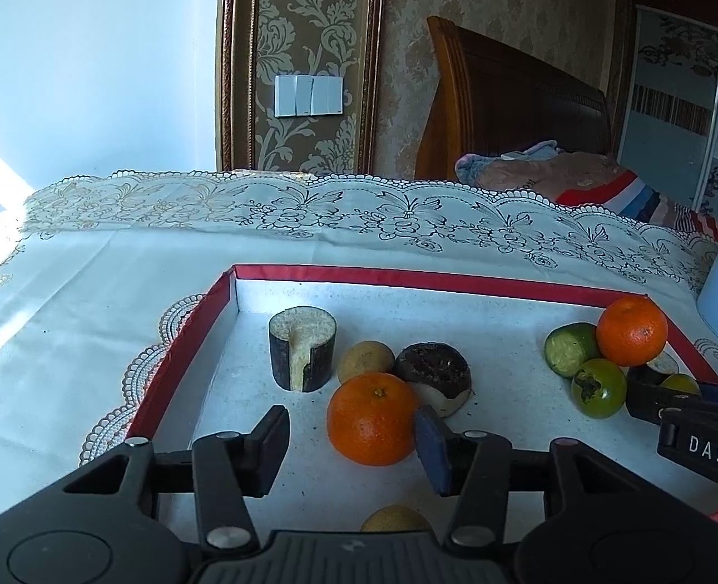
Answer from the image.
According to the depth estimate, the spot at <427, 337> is 25.5 cm from the camera.
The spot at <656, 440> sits 18.5 cm from the camera.
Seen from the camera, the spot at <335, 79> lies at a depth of 82.6 cm.
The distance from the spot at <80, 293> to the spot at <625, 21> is 325.1 cm.
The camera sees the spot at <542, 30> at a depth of 139.4 cm.
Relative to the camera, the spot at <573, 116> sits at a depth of 165.2 cm.
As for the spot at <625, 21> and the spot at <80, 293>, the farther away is the spot at <625, 21>.
